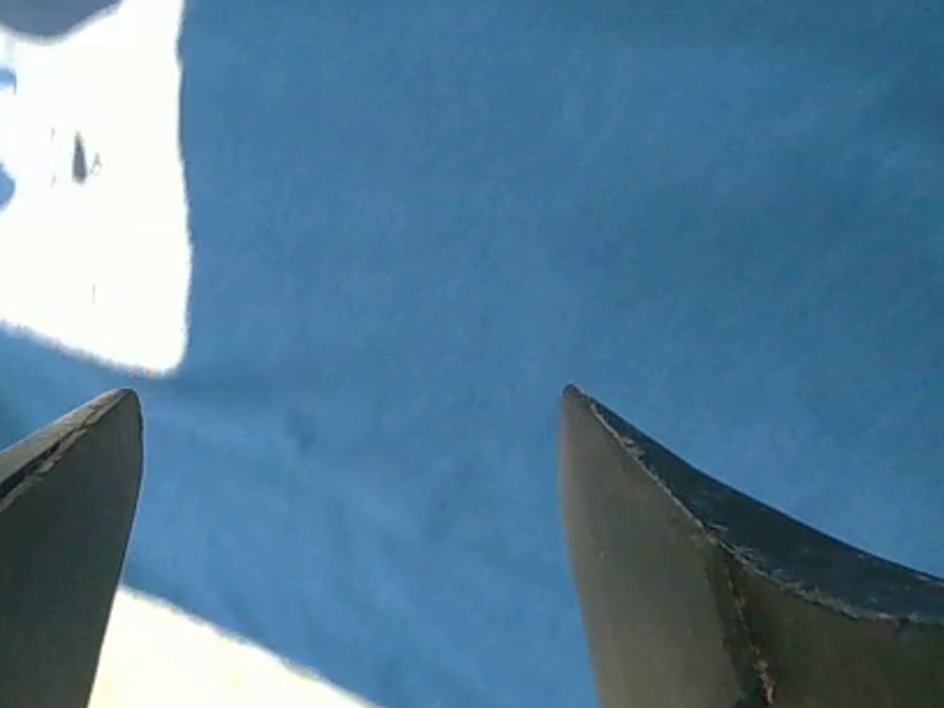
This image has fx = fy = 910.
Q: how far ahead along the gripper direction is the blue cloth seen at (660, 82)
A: Close to 93 mm.
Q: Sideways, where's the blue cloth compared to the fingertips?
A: Around 70 mm to the right.
